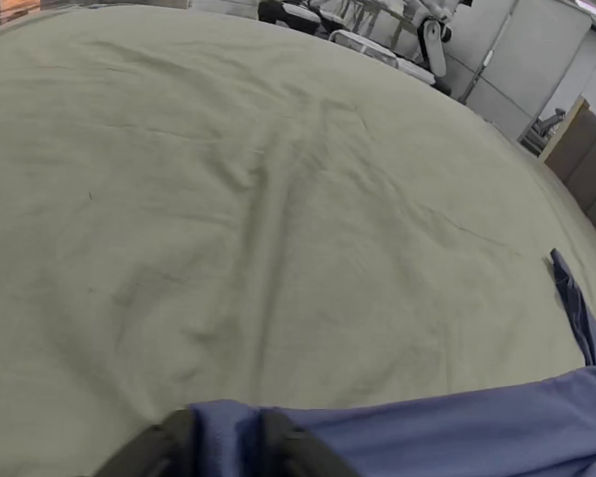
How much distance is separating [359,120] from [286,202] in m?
0.20

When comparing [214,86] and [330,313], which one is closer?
[330,313]

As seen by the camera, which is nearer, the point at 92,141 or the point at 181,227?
the point at 181,227

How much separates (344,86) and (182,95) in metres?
0.26

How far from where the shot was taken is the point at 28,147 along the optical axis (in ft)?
0.47

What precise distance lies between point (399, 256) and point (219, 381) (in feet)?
0.43

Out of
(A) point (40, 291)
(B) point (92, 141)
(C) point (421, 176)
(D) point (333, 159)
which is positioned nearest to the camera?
(A) point (40, 291)

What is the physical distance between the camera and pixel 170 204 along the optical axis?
14.8 cm

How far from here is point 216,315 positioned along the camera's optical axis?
116 mm

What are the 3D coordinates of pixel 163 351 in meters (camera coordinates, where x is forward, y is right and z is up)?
(0.098, -0.048, -0.041)

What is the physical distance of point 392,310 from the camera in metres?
0.16

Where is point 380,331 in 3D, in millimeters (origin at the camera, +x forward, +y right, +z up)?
(144, 42, -44)

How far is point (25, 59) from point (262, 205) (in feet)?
1.30

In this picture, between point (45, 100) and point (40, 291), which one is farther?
point (45, 100)

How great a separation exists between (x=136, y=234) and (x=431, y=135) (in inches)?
16.29

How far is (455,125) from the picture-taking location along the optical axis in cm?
57.5

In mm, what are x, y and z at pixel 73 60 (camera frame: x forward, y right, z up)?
(259, -245, 227)

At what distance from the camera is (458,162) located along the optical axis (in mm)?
380

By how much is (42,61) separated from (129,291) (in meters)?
0.37

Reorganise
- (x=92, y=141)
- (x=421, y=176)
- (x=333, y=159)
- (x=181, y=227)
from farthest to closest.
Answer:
(x=421, y=176), (x=333, y=159), (x=92, y=141), (x=181, y=227)

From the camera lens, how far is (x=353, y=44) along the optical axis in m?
1.26

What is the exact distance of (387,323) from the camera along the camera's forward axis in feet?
0.49

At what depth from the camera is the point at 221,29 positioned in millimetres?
504
